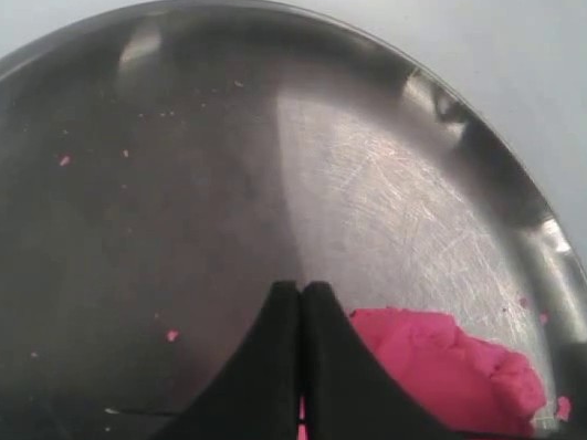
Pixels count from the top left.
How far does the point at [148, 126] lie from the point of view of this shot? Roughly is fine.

15 cm.

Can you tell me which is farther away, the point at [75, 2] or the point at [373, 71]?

The point at [373, 71].

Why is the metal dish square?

The metal dish isn't square; its rim is curved, as on a round dish.

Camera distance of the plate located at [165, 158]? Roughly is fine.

15 cm.

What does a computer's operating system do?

It manages the computer's hardware and lets other programs run on it.

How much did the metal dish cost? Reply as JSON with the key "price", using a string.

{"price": "can't tell from the photo"}

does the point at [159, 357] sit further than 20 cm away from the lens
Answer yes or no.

No.

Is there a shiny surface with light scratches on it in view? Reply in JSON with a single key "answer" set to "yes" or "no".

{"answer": "yes"}

